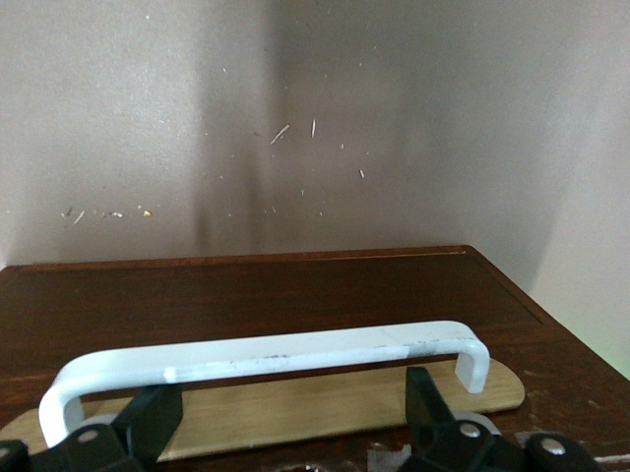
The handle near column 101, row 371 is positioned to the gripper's left.
